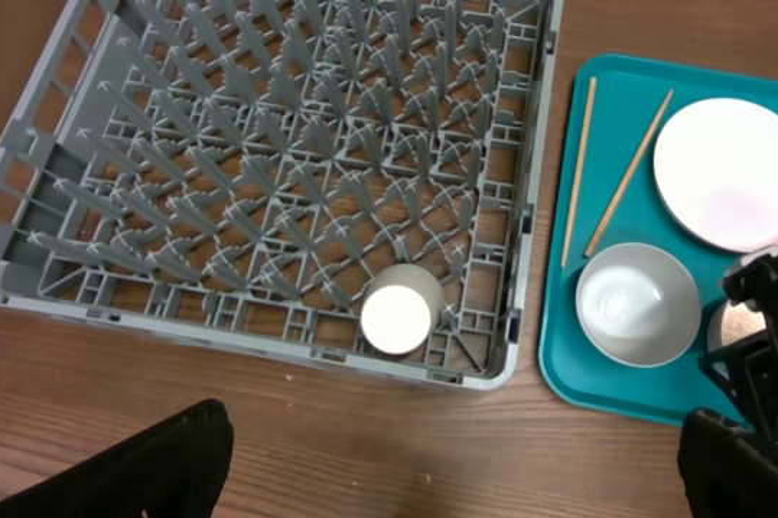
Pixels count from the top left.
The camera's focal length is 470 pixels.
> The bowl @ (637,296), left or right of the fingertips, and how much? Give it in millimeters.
For the bowl @ (637,296): 187 millimeters to the right.
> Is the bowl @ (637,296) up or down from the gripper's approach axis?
In the gripper frame, pointing straight at the bowl @ (637,296) requires the gripper to move down.
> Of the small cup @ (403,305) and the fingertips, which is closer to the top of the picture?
The small cup @ (403,305) is nearer the top of the picture than the fingertips.
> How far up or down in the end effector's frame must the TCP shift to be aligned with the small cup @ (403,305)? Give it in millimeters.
For the arm to point straight at the small cup @ (403,305), its up/down shift in gripper coordinates is 124 millimeters down.
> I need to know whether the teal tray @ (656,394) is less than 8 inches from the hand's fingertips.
no
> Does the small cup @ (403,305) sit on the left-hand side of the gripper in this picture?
yes
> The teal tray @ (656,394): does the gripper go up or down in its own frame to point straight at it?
To aim directly at the teal tray @ (656,394), the end effector must shift, in its own frame, down.
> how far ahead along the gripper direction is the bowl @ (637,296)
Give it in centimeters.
Still 35.1 centimeters.
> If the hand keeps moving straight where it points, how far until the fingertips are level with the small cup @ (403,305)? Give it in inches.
About 9.8 inches, forward only.
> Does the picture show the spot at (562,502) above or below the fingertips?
In the picture, the spot at (562,502) is below the fingertips.
